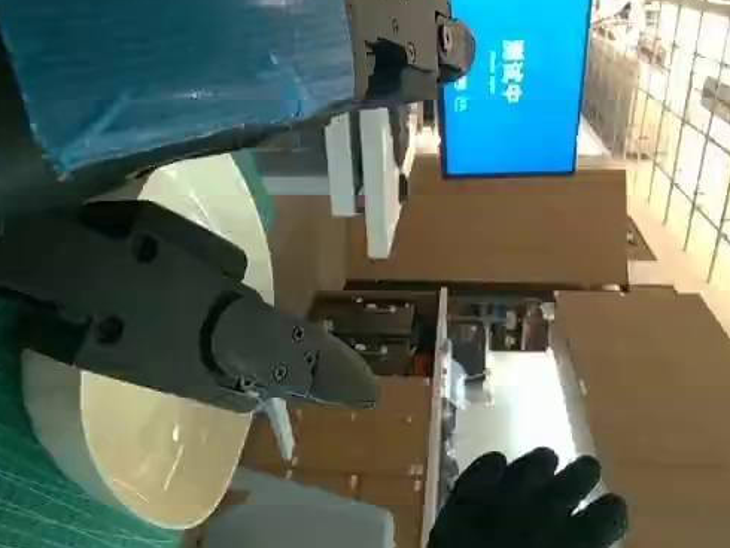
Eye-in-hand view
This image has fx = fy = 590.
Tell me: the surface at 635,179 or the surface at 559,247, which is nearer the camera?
The surface at 559,247 is closer to the camera.
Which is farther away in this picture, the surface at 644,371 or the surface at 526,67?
Probably the surface at 644,371.
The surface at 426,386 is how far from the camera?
2.72 m, roughly.
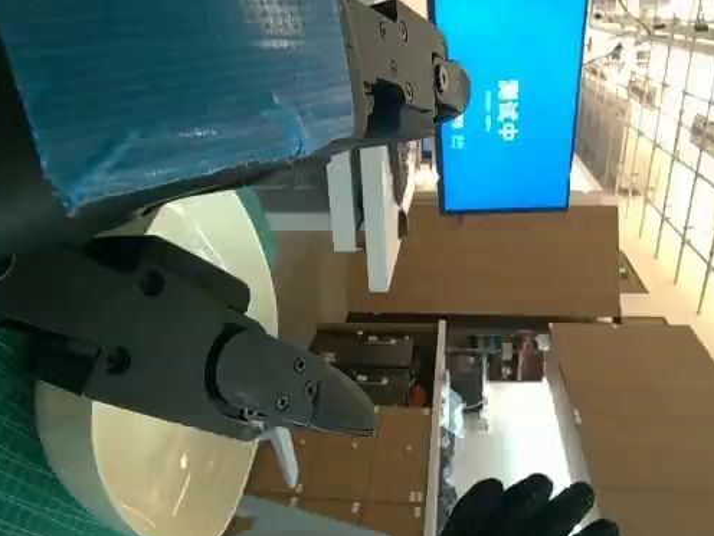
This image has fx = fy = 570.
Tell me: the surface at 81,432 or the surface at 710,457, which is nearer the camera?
The surface at 81,432 is closer to the camera.
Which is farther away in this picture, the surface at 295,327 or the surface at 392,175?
Probably the surface at 295,327.
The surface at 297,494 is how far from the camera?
2.31 m, roughly.
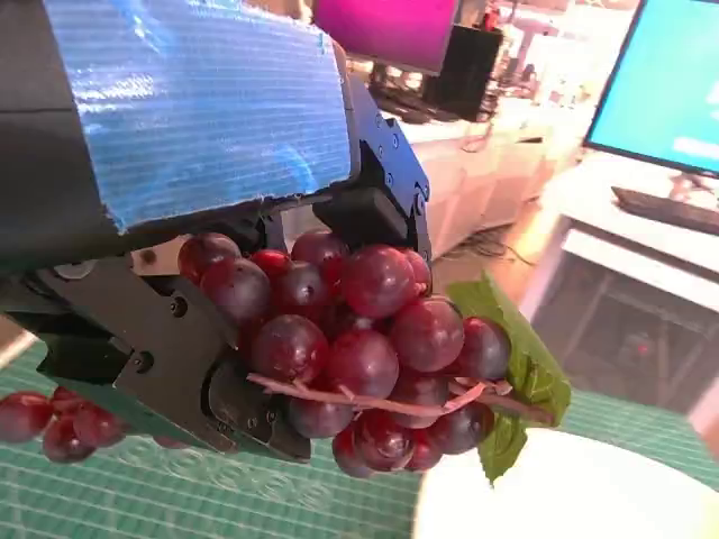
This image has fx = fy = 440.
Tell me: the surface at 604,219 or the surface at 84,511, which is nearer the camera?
The surface at 84,511 is closer to the camera.
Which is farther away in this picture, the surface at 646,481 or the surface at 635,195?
Probably the surface at 635,195.
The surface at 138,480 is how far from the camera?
0.26 m, roughly.
